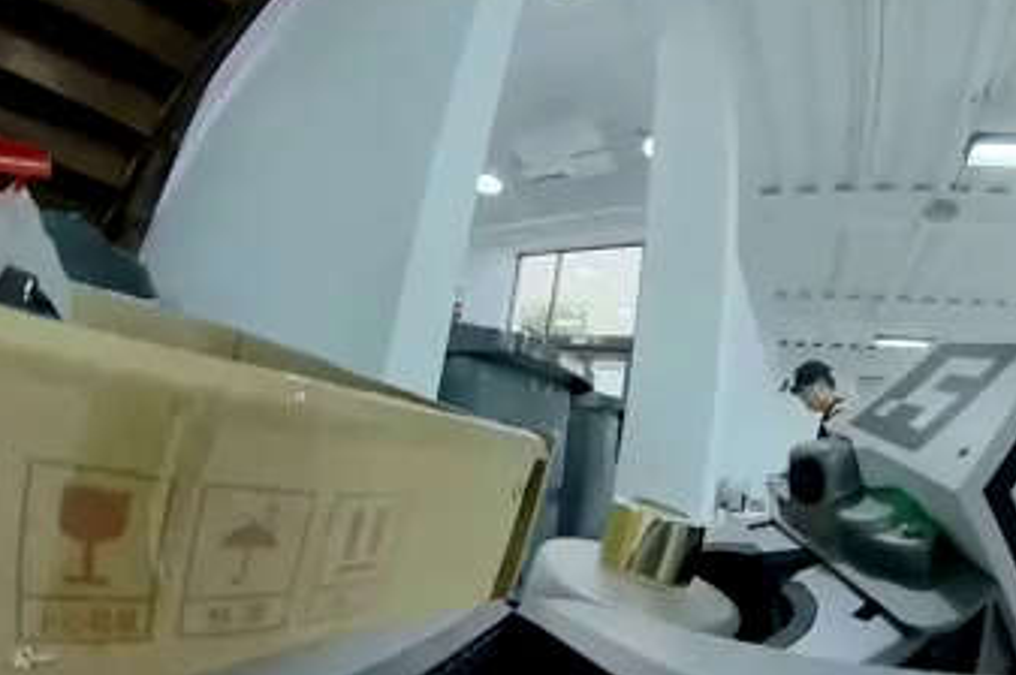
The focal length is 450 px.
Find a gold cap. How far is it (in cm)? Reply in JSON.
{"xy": [652, 543], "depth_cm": 12.6}
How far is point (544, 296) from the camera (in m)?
5.599
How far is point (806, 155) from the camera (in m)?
2.178
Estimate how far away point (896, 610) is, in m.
0.094
